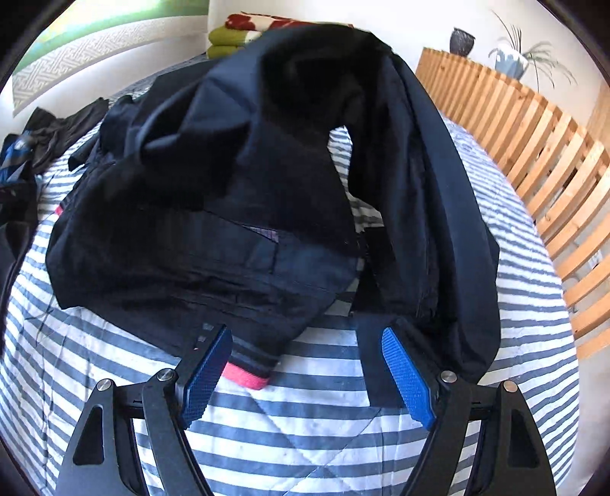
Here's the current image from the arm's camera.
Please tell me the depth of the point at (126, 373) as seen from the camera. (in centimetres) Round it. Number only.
12
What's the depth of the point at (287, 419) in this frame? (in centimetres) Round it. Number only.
12
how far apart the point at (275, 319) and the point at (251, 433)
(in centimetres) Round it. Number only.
8
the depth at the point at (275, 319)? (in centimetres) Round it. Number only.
15
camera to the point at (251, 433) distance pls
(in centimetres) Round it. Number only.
11
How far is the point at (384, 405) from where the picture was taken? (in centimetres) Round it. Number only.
13
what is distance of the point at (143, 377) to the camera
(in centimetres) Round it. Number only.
12
